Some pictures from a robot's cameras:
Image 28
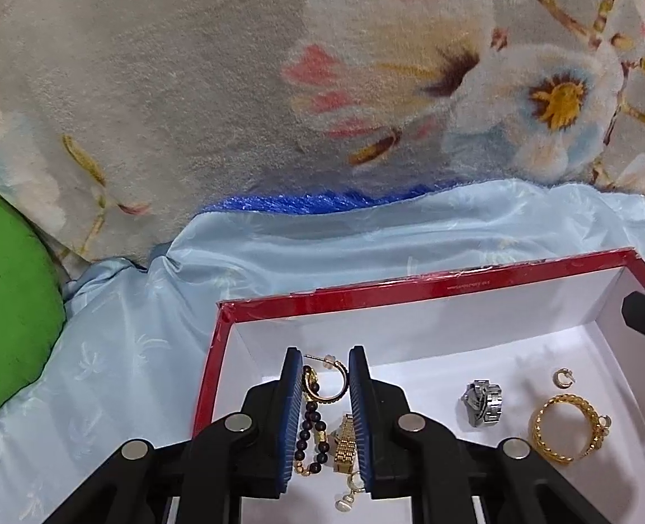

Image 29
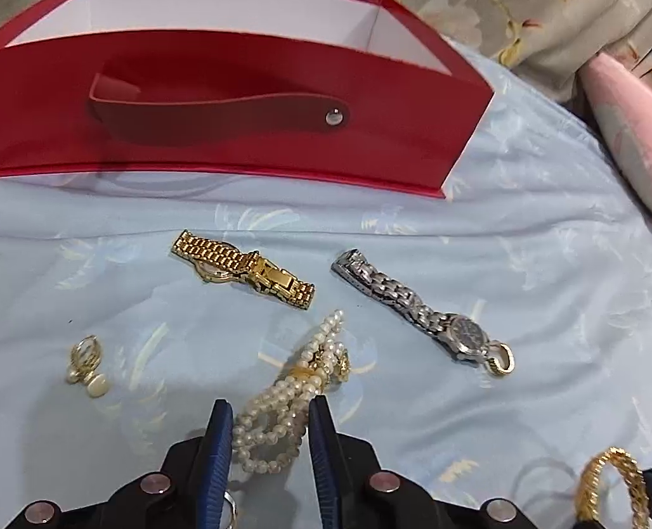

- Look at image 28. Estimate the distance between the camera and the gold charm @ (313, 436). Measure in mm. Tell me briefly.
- I'd say 224 mm.
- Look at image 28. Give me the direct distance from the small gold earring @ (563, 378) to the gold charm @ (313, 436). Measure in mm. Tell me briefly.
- Approximately 205 mm.
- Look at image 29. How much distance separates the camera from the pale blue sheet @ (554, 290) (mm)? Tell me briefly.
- It's about 243 mm away.
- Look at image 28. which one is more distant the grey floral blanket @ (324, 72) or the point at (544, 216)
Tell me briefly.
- Looks like the point at (544, 216).
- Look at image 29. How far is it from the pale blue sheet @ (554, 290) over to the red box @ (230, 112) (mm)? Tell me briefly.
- Just about 236 mm.
